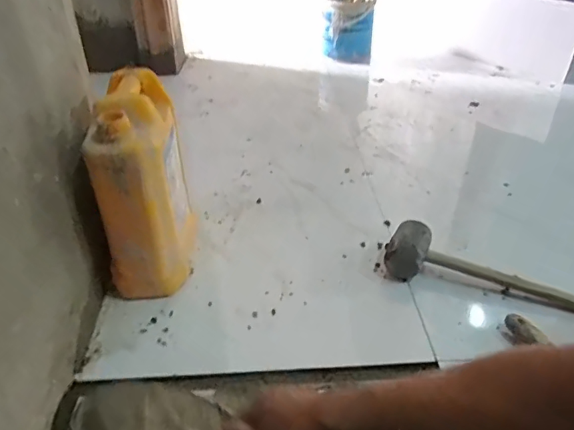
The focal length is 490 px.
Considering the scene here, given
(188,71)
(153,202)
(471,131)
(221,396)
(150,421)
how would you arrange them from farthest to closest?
(188,71)
(471,131)
(153,202)
(221,396)
(150,421)

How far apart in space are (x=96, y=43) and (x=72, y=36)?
1.139m

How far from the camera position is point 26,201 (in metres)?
0.512

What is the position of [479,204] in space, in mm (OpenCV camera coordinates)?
(393, -21, 995)

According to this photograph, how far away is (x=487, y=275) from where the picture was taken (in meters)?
0.750

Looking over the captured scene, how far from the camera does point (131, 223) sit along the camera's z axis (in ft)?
2.230

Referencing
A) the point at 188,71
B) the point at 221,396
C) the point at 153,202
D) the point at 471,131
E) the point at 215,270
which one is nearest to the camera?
the point at 221,396

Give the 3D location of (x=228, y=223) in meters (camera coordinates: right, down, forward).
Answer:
(-0.110, 0.017, 0.906)

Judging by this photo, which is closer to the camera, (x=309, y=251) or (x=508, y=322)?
(x=508, y=322)

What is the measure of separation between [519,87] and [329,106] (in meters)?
0.586

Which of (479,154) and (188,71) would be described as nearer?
(479,154)

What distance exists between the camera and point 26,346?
1.593 ft

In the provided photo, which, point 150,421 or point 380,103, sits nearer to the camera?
point 150,421

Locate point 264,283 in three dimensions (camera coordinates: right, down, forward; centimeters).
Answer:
(-3.5, 10.8, 77.3)

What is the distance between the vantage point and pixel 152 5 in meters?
1.533

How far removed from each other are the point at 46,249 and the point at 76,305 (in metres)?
0.115

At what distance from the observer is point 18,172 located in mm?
500

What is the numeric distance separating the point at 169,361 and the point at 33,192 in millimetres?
283

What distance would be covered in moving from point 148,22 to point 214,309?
116.6 cm

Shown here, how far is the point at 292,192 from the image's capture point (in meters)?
1.004

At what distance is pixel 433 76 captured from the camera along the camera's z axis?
1547 millimetres

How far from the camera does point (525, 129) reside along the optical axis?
1.450m

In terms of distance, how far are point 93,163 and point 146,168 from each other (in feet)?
0.217
